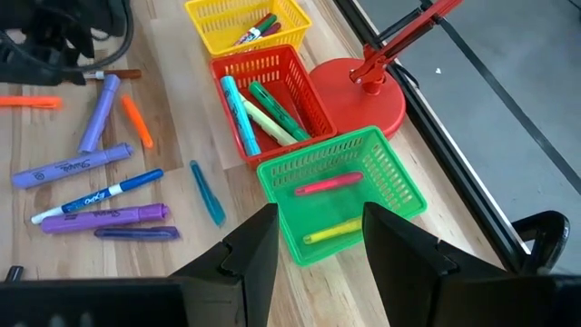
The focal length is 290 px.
### By how much, and which way, is the red bin at (270, 66) off to the side of the gripper? [mm] No need to be exact. Use a full sentence.
The left-right offset of the red bin at (270, 66) with respect to the end effector is 47 millimetres left.

### Is the tool tip left of the teal marker at (283, 118)?
no

### Would a 200 millimetres advance of the TCP along its approach vector fall short of the teal marker at (283, 118)?
yes

### What is the vertical displacement of the red bin at (270, 66) from the gripper axis in the gripper frame? [mm] No need to be exact. Use a full sentence.
The vertical component of the red bin at (270, 66)'s offset from the gripper axis, in the wrist image, is 38 millimetres up.

### After going 670 millimetres forward, am I still short of the red bin at (270, 66)?
no

